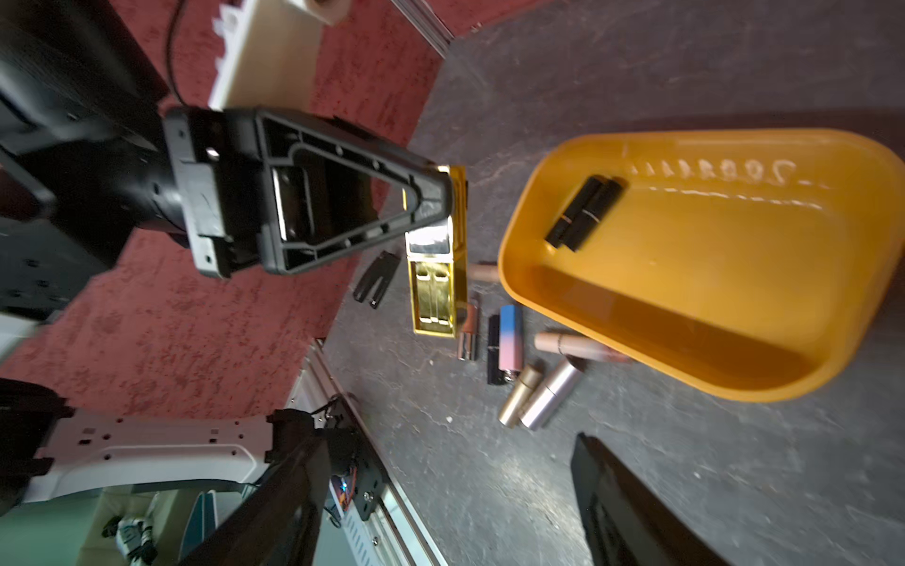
The beige tube at x=567, y=345 is located 9.8 in from the end effector's fingertips.
